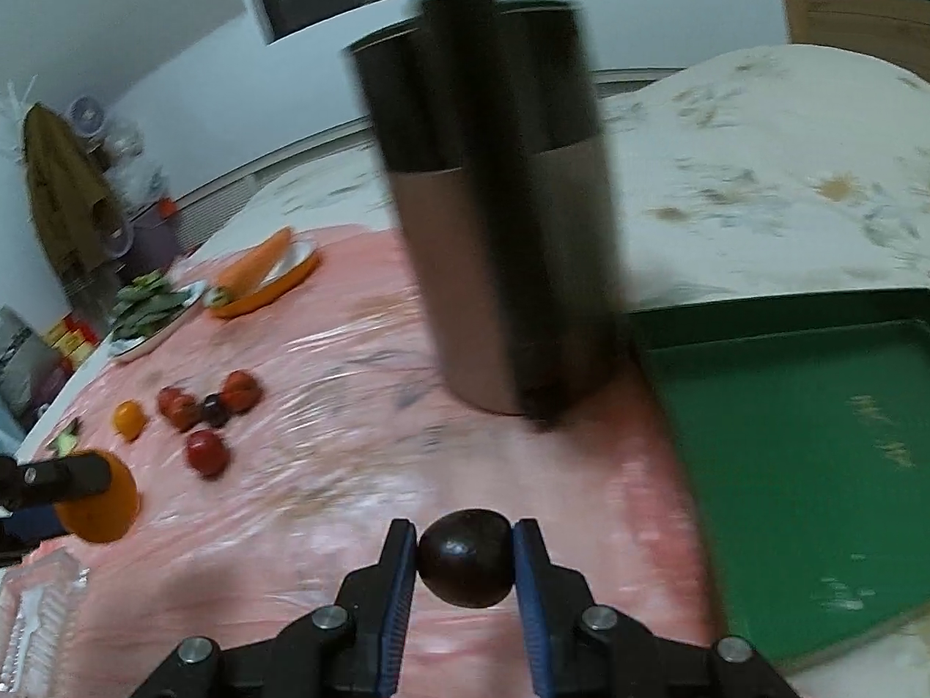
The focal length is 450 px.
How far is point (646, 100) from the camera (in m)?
0.836
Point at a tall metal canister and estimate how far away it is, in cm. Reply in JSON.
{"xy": [513, 231], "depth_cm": 18.9}
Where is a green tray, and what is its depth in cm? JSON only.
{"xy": [842, 465], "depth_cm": 17.6}
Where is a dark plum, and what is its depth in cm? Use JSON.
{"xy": [465, 556], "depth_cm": 11.1}
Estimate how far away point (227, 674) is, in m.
0.064
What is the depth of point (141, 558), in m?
0.238
